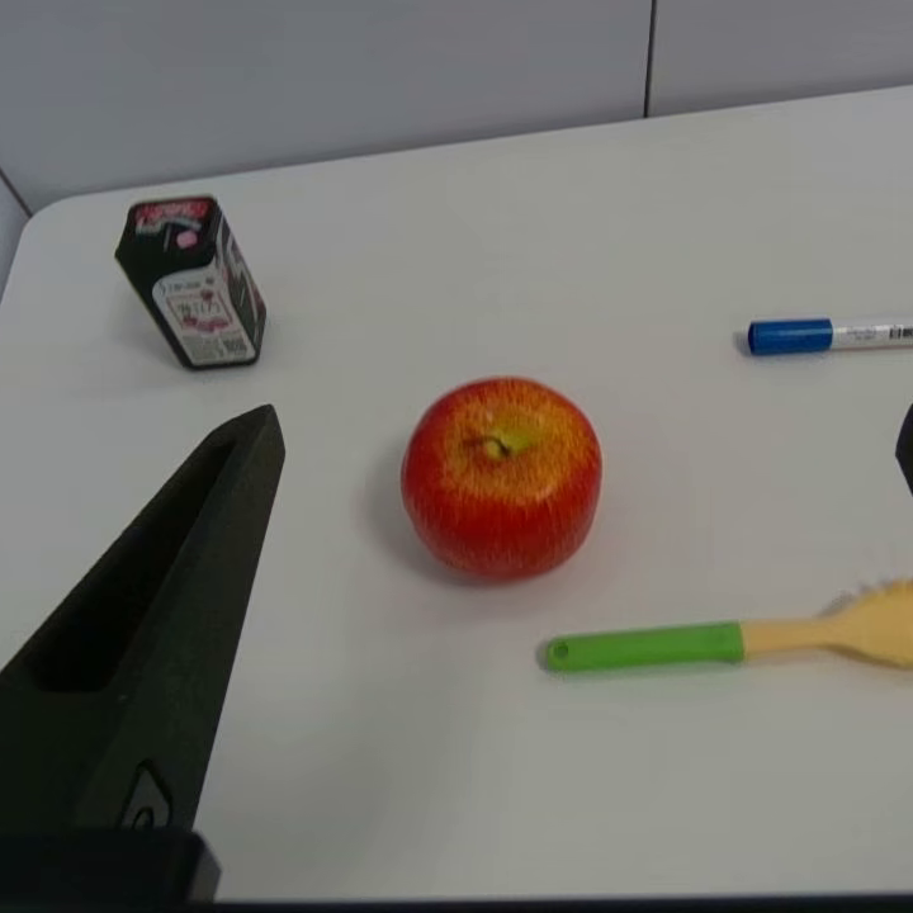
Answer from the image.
Let's figure out how wide the apple located at (502, 458) is. [cm] 7.4 centimetres
Please report the distance between the lens and the apple located at (502, 458). [cm] 30.2 centimetres
